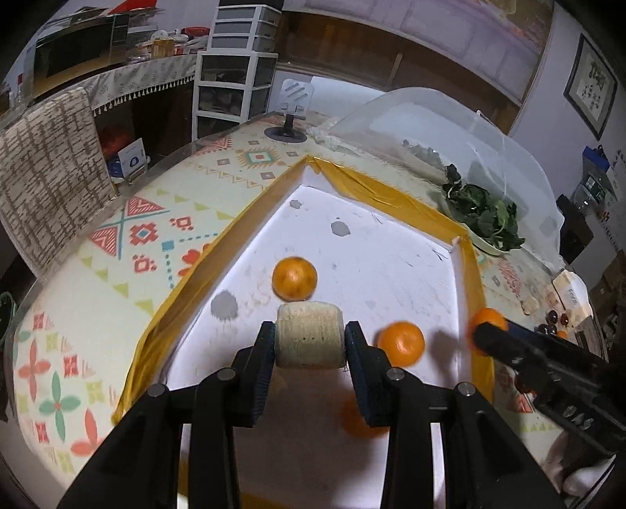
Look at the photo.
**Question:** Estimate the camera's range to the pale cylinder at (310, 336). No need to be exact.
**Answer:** 0.10 m.

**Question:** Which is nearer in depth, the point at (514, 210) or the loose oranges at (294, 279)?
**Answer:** The loose oranges at (294, 279).

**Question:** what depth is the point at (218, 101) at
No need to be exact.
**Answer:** 1.08 m.

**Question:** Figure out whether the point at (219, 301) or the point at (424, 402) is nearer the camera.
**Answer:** The point at (424, 402).

